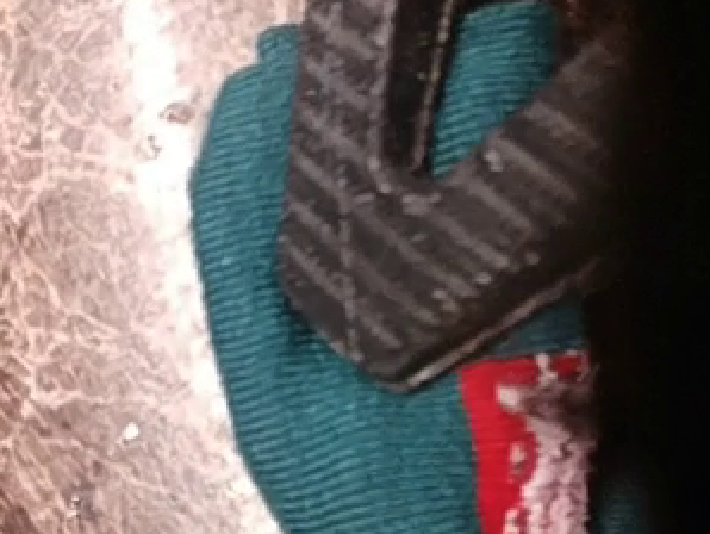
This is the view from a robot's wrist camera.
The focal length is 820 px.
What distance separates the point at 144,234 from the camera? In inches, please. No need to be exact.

Roughly 4 inches from the viewpoint.

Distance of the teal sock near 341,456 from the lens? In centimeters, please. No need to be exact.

It's roughly 6 centimeters from the lens.

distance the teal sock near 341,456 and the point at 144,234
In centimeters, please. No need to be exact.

Roughly 5 centimeters in a straight line.

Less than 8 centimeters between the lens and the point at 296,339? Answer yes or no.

yes

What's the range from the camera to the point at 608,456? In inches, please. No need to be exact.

The camera is 3 inches from the point at 608,456.

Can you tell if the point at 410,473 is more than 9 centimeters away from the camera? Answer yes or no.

no

